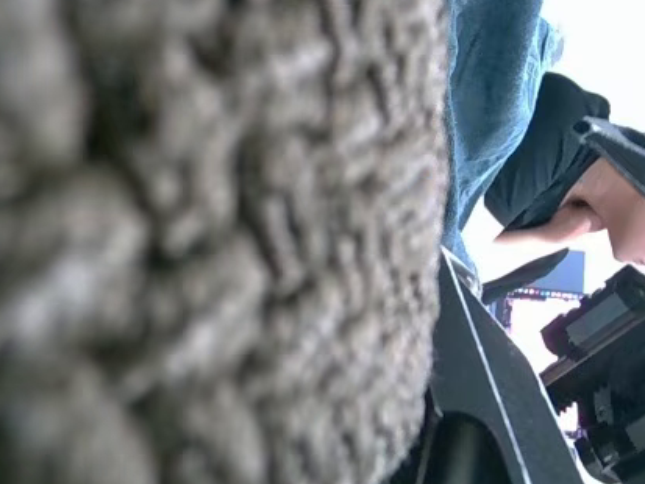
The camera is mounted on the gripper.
The real-world distance between the spot at column 477, row 459 and the spot at column 473, row 439 is approximately 0.2cm.
The estimated depth of the spot at column 241, row 24 from the camera is 5.0cm.
The real-world distance between the spot at column 127, row 131 and the spot at column 642, row 177 is approximately 12.7cm.
Looking through the camera, the spot at column 642, row 177 is about 13.9cm away.
The spot at column 127, row 131 is at a depth of 4.6cm.
